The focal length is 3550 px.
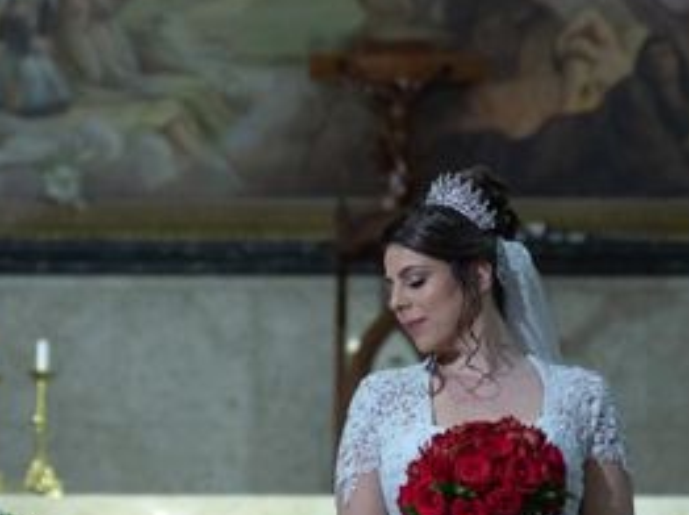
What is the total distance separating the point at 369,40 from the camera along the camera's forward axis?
1883 cm

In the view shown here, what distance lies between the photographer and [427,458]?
22.2 feet

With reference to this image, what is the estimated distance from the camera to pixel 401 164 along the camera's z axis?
18.3 metres

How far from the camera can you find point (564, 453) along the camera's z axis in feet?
23.8

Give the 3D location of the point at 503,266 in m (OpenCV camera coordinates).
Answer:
(0.34, 0.02, 7.55)

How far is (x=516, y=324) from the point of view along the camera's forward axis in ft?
25.0

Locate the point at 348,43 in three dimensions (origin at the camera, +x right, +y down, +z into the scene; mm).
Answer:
(22, -1165, 19319)

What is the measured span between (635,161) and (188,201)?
2.45 meters

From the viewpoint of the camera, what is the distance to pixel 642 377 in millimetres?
19223

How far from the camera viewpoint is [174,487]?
1920 cm

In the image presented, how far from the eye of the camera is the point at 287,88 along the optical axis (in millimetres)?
19371

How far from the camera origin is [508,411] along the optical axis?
740cm

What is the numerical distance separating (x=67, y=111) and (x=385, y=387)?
39.9ft

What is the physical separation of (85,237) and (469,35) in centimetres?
236

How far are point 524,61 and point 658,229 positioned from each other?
1.17m

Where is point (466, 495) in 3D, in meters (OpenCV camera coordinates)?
(0.23, 0.45, 6.76)

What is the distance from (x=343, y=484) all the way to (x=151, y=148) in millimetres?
12096

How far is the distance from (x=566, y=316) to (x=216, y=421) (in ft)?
6.50
